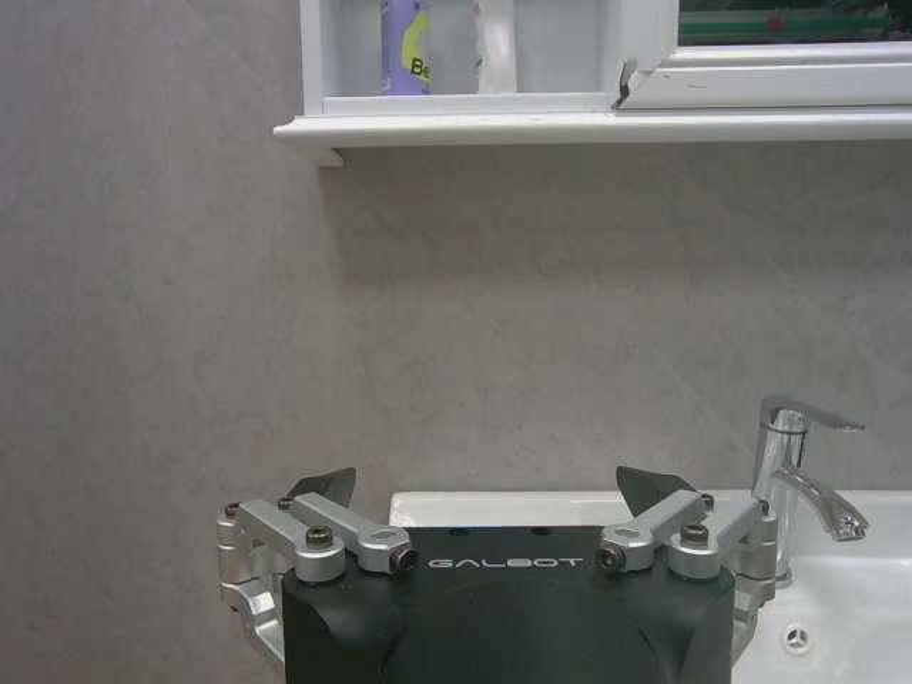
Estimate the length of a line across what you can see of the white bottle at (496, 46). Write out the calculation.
Real size ~ 3.8 cm
Edges: (478, 47), (515, 45)
Size in the image = sqrt((515 - 478)**2 + (47 - 45)**2) = 37 px
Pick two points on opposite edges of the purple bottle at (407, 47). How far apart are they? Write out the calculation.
Real size ~ 4.0 cm
Edges: (382, 47), (426, 47)
Size in the image = 426 - 382 = 44 px
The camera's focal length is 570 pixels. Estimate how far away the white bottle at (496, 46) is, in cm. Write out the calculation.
Distance from the camera = focal length * real size / size in the image = 570 * 3.8 / 37 = 58.5 cm
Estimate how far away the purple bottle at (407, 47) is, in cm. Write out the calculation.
Distance from the camera = focal length * real size / size in the image = 570 * 4.0 / 44 = 51.8 cm
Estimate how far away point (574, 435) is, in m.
0.64
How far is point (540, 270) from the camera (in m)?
0.61
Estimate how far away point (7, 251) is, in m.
0.64
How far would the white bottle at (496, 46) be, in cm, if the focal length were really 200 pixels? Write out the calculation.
Distance from the camera = focal length * real size / size in the image = 200 * 3.8 / 37 = 20.5 cm
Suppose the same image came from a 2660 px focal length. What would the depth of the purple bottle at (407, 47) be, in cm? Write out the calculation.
Distance from the camera = focal length * real size / size in the image = 2660 * 4.0 / 44 = 241.8 cm
